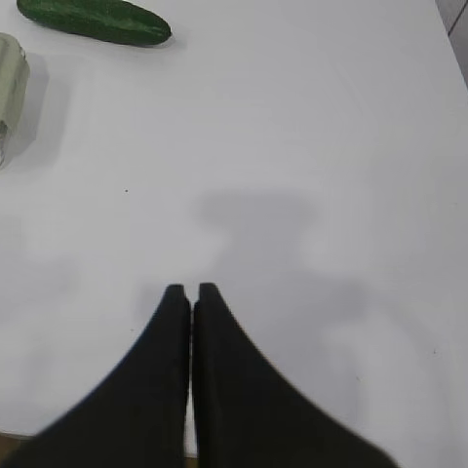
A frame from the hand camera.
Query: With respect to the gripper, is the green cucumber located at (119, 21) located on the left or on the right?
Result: left
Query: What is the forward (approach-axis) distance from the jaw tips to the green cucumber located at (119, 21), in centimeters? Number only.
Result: 43.1
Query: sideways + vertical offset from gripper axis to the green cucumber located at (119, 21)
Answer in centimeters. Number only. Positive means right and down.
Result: -6.3, -5.1
